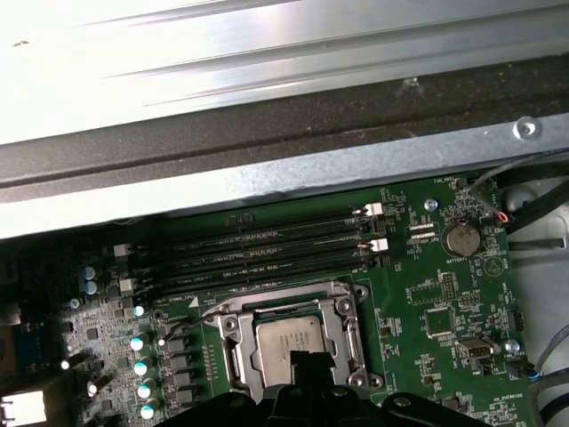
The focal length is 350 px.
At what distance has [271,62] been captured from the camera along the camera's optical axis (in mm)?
234

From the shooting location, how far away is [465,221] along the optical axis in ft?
0.69

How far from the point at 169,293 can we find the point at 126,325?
0.03 metres

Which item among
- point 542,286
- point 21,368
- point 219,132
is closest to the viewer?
point 219,132

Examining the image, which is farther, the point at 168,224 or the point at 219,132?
the point at 168,224

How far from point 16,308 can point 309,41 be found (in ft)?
0.79

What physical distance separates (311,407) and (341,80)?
20.0 centimetres

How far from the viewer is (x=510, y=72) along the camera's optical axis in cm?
6.9

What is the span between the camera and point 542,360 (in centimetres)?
18.5

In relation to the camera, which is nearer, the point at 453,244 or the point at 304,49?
the point at 453,244

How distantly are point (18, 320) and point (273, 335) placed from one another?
14.3 centimetres

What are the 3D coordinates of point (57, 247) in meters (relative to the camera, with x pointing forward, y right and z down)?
(0.219, -0.143, 0.018)

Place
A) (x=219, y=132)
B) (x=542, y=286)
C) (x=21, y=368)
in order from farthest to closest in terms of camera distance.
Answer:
1. (x=542, y=286)
2. (x=21, y=368)
3. (x=219, y=132)

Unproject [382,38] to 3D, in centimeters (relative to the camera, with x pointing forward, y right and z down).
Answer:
(23.5, 6.6, -12.1)

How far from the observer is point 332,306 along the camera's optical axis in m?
0.21

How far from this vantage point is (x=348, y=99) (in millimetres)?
69

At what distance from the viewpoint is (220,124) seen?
7.0 centimetres

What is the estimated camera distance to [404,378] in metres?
0.22

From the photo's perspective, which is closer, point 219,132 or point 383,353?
point 219,132

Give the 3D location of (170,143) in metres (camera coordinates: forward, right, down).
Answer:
(0.071, -0.023, -0.015)

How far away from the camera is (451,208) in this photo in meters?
0.22

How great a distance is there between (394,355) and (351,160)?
0.18m

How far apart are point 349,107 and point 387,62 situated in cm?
19.0
